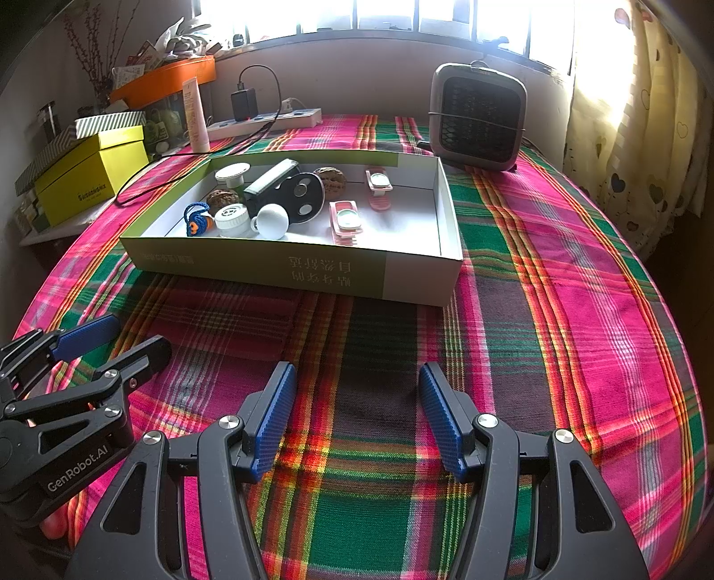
* **the point at (439, 372) depth (from camera):** 4.1 inches
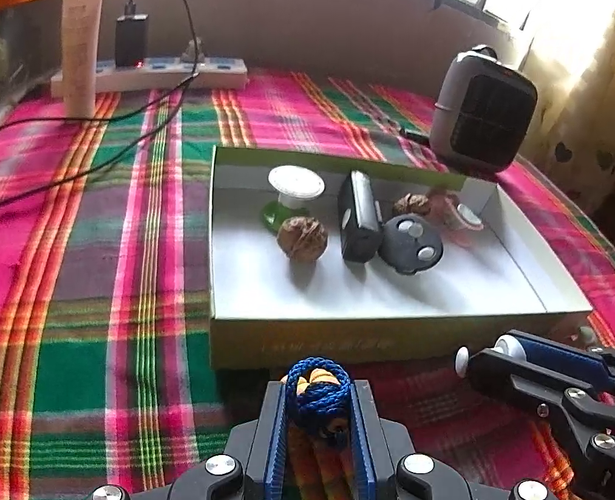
* **the point at (535, 375) depth (from camera):** 4.5 inches
